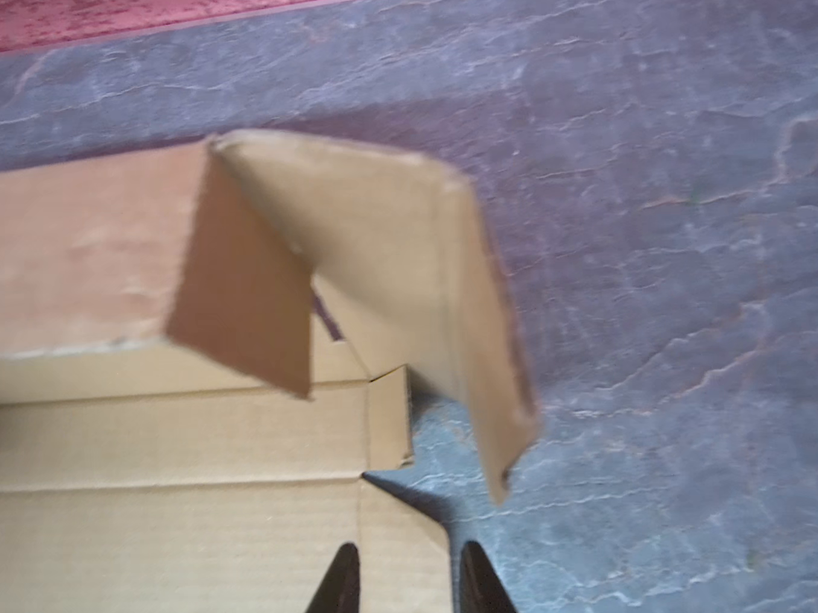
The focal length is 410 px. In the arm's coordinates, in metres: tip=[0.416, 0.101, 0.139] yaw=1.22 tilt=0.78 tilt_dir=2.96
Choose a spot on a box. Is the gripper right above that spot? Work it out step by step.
Box: pixel (86, 348)
Where the gripper would land: (438, 513)
Error right in the picture ≈ -0.055 m
Error up in the picture ≈ 0.042 m
Picture right, in the arm's axes = (cos(yaw), sin(yaw)) = (cos(1.22), sin(1.22)) = (0.344, 0.939)
Picture up, in the arm's axes = (-sin(yaw), cos(yaw)) = (-0.939, 0.344)
Move = error right × picture right + error up × picture up = -0.055 × (0.344, 0.939) + 0.042 × (-0.939, 0.344) = (-0.058, -0.037) m
Goal = tip + move = (0.416, 0.101) + (-0.058, -0.037) = (0.358, 0.064) m
Length of the move = √((-0.058)² + (-0.037)²) = 0.069 m
Lined up (within 0.02 m)? 0.069 ≥ 0.02, so no
